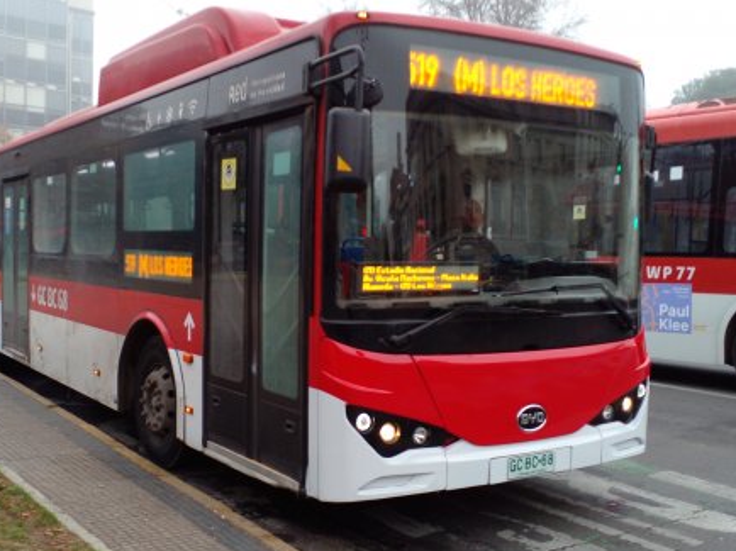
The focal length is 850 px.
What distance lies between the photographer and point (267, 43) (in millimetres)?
5548

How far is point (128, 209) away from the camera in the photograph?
735cm

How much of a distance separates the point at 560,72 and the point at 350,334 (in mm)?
2207

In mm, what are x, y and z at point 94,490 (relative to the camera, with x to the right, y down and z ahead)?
(-1995, 1570, 6031)

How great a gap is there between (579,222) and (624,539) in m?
2.05

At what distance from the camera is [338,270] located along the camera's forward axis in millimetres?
4718

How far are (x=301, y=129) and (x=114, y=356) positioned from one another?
3.54 metres

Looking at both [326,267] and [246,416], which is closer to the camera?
[326,267]

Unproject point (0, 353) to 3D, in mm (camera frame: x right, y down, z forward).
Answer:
(-5240, 1112, 11761)

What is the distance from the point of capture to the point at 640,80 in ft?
19.5

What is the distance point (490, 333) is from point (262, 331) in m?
1.46

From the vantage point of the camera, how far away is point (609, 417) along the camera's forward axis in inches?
222

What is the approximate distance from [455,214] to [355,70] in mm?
1009

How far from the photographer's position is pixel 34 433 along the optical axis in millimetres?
7743

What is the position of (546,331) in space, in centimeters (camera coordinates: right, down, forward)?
(109, 34, 529)

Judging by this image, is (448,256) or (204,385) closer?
(448,256)

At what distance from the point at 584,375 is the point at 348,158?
2.14 m

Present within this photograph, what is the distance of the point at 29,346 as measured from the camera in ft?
33.3

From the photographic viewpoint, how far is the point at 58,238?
9.06 metres

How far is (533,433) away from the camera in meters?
5.18
